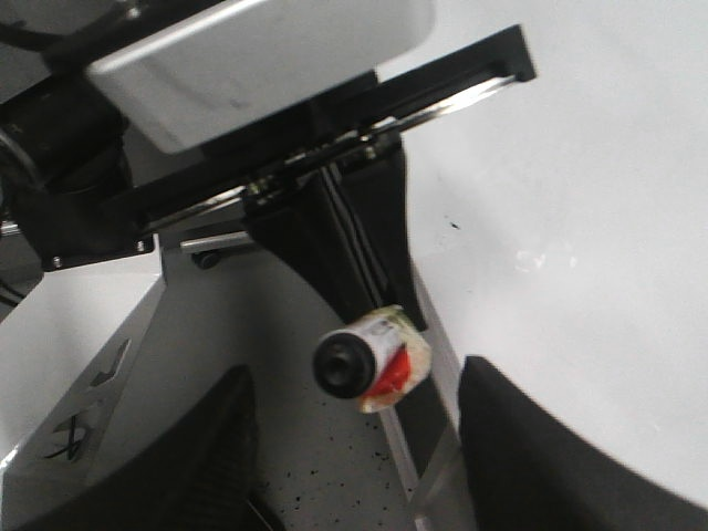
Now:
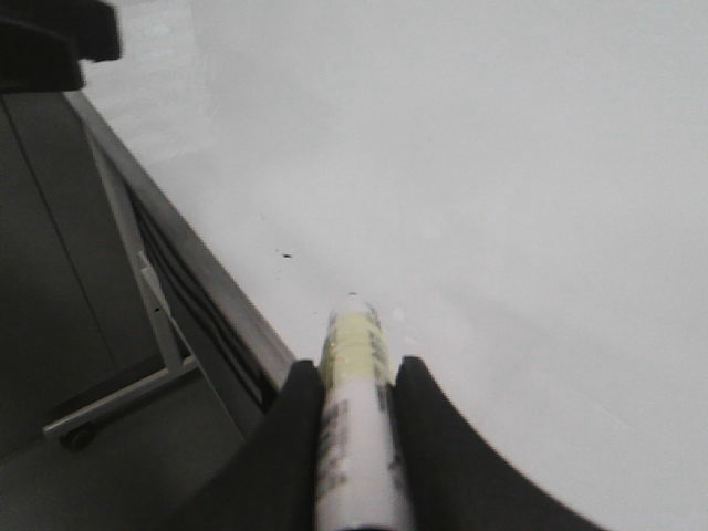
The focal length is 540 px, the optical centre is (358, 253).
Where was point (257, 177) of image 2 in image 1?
[444, 131]
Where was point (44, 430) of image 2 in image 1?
[182, 245]
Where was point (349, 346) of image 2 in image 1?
moved
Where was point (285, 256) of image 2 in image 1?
[453, 225]
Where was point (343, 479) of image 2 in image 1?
moved
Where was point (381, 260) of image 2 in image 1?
[547, 268]
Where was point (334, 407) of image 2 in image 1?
moved
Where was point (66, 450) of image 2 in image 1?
[195, 266]
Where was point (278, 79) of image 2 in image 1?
[494, 28]
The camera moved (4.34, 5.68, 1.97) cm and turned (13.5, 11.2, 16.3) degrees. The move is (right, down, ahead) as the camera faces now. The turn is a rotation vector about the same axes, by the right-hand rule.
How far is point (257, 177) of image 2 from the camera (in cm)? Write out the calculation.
Same point in image 1: (444, 131)
Lens distortion: small
Corrected for the turn = (444, 131) rotated by (-13.5, -11.2, -16.3) degrees = (319, 256)
Shift in y = 256 - 177 = 79 px
Pixels from centre = 256 - 253 = 3 px
Depth = (focal length * move down - pixels from centre * move ahead) / shift = (540 * 5.68 - 3 * 1.97) / 79 = (3067.2 - 5.91) / 79 = 3061.29 / 79 = 38.8 cm
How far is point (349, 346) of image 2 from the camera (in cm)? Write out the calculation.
Same point in image 1: it moved, so can't triangulate
Depth by eye: about 10.8 cm
